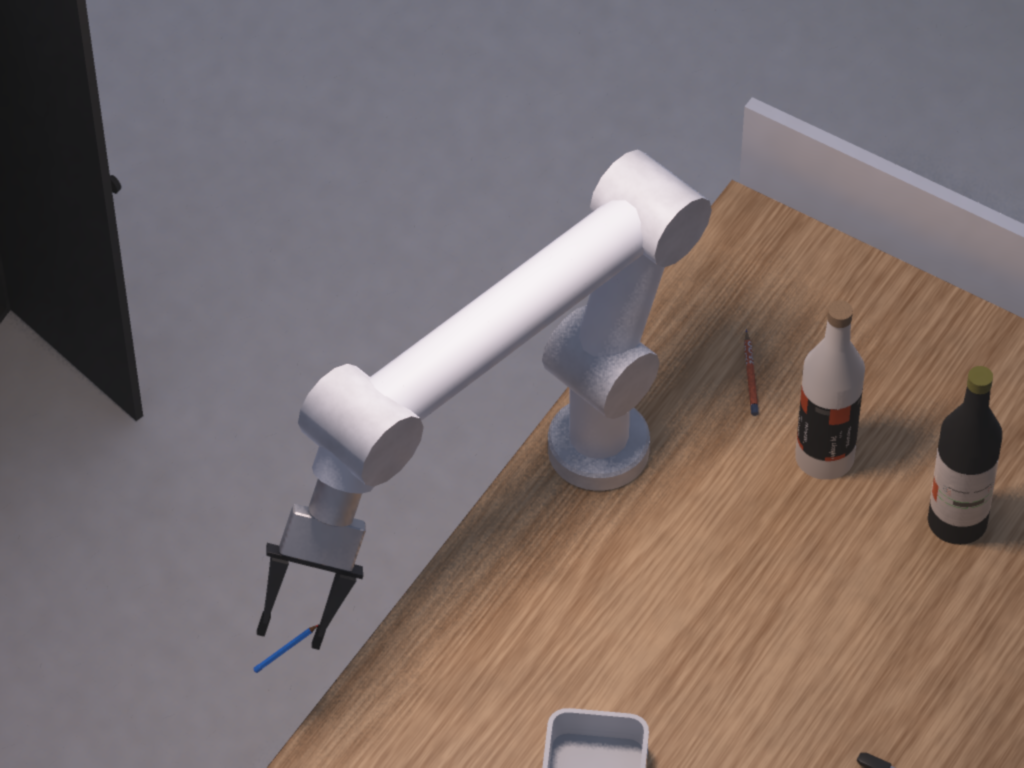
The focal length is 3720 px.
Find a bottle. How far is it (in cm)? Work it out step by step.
Position in the image: (966, 465)
Endpoints: (937, 450), (998, 460)
Size in the image = sqrt((998 - 937)^2 + (460 - 450)^2) = 62 px
True size: about 7.5 cm
Distance = focal length * true size / size in the image = 3720 * 7.5 / 62 = 450.0 cm
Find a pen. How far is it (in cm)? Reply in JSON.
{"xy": [751, 375], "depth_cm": 482.7}
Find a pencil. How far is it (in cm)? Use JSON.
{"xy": [284, 649], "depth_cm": 443.4}
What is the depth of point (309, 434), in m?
4.32
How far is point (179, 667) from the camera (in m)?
5.31
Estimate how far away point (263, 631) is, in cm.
441.8
